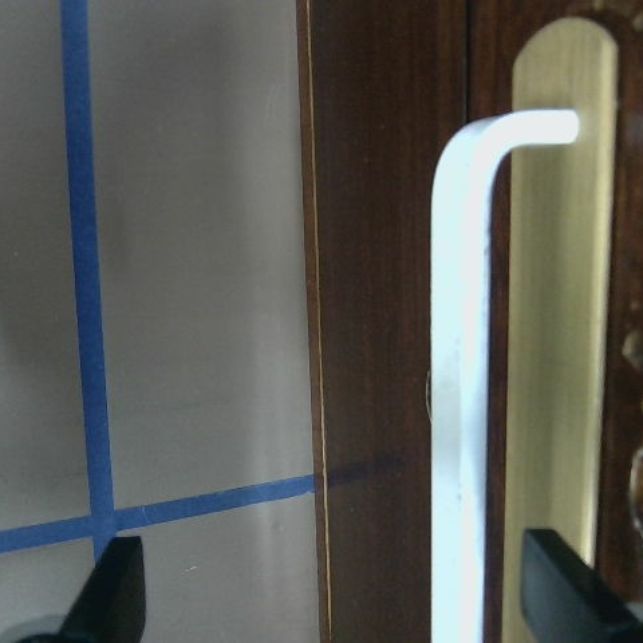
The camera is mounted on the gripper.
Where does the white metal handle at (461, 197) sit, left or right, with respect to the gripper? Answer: right
